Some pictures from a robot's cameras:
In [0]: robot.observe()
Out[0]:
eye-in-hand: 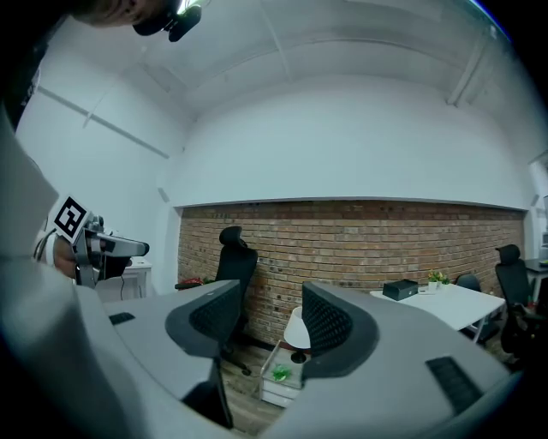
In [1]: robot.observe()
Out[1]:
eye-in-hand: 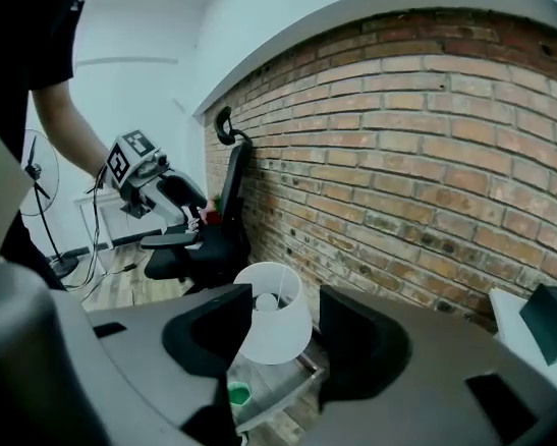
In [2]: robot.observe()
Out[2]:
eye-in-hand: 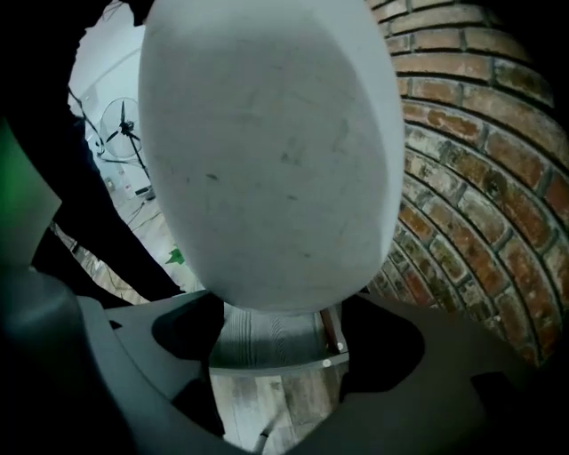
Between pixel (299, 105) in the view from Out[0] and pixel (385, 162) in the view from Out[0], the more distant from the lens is pixel (299, 105) in the view from Out[0].
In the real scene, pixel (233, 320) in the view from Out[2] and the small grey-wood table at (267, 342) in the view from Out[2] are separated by 0.078 metres, point to point.
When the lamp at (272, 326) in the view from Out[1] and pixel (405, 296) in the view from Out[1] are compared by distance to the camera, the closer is the lamp at (272, 326) in the view from Out[1].
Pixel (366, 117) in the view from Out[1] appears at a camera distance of 0.358 metres.
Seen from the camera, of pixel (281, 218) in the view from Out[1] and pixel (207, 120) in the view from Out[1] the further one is pixel (207, 120) in the view from Out[1].
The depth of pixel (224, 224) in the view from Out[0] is 1.375 metres.
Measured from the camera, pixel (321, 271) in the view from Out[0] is 0.947 metres away.
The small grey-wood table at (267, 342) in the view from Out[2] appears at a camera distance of 0.196 metres.
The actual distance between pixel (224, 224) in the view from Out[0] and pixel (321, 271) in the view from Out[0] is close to 1.060 metres.
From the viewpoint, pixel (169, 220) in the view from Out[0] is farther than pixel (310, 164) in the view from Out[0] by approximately 0.584 metres.
